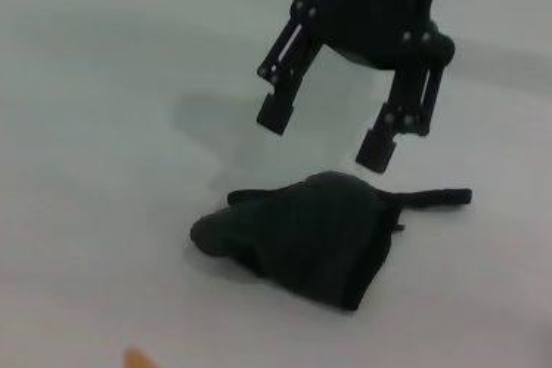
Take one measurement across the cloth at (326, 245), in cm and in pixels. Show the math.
Real size ≈ 7.8 cm
Edge pixels: (320, 302), (336, 173)
Size in pixels = √((336 - 320)² + (302 - 173)²) = 130 px
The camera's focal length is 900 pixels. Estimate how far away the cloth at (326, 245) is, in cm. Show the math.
Distance from the camera = focal length × real size / size in pixels = 900 × 7.8 / 130 = 54.0 cm
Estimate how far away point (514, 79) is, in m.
0.702
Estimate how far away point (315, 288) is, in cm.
48.8
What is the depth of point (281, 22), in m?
0.767
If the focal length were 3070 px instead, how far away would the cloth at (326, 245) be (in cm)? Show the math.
Distance from the camera = focal length × real size / size in pixels = 3070 × 7.8 / 130 = 184.2 cm
